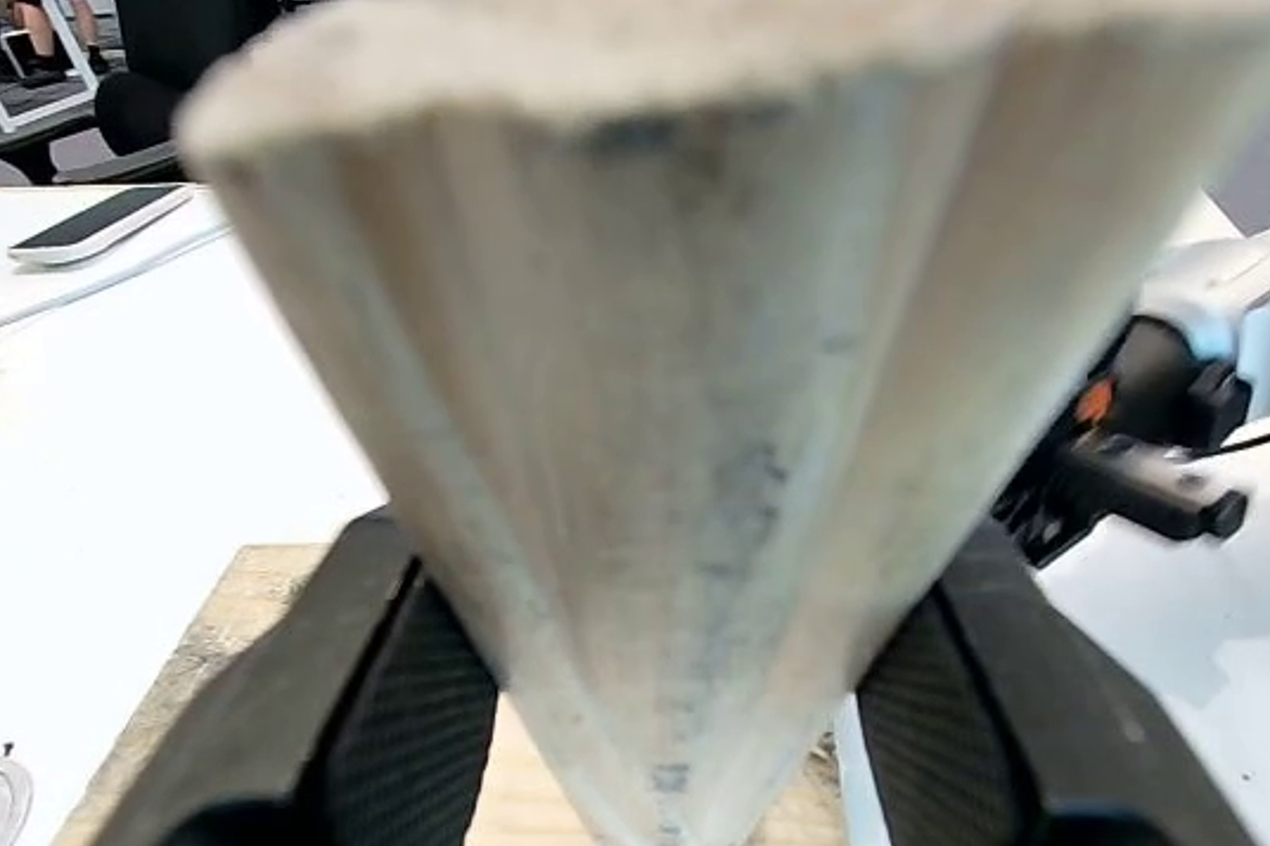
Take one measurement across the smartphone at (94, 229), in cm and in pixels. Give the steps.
Physical span ≈ 14.9 cm
Edge pixels: (27, 264), (184, 184)
Apparent span = √((184 - 27)² + (264 - 184)²) = 176 px
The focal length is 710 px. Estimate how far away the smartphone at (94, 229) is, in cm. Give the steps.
Depth = focal length × physical span / apparent span = 710 × 14.9 / 176 = 60.1 cm
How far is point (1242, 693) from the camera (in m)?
0.25
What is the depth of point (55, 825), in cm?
23.0
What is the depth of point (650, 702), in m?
0.08
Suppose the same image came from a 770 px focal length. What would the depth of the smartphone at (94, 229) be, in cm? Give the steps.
Depth = focal length × physical span / apparent span = 770 × 14.9 / 176 = 65.2 cm
